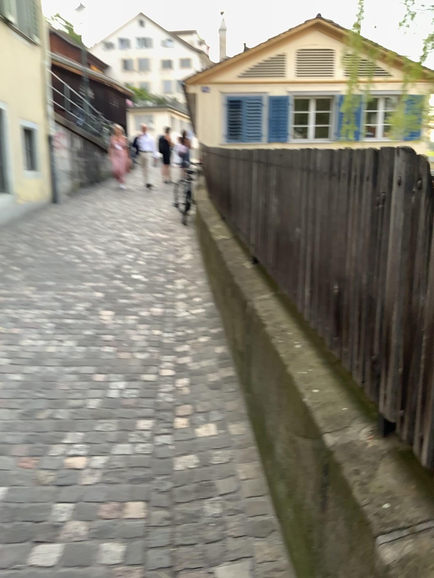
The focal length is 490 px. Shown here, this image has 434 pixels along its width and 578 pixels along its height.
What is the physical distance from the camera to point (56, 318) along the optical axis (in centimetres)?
380

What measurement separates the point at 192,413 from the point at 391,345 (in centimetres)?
170

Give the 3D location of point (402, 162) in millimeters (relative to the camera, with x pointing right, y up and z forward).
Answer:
(350, 237, 924)

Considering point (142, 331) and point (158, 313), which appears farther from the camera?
point (158, 313)

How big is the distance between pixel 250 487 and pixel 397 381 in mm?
1173

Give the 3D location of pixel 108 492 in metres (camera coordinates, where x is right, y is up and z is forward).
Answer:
(-0.45, -0.84, 2.00)

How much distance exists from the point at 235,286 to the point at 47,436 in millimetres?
1264

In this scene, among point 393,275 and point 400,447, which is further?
point 400,447

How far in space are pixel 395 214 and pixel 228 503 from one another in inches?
54.9

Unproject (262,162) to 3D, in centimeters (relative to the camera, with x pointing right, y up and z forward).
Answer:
(21, 60, 235)

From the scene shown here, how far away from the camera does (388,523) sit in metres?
0.94

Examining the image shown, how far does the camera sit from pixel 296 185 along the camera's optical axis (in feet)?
5.73

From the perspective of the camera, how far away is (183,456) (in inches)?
86.8

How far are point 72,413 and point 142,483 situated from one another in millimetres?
684

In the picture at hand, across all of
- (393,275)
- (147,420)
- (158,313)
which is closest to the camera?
(393,275)

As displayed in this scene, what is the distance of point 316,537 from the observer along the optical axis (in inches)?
50.3

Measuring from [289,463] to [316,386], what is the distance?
0.90 feet

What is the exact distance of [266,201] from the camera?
2309mm

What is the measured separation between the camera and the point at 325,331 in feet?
4.75

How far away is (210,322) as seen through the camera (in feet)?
12.3

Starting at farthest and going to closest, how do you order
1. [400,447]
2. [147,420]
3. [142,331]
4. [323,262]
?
[142,331] > [147,420] > [323,262] > [400,447]

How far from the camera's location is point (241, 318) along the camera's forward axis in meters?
2.48

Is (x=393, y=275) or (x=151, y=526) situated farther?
(x=151, y=526)
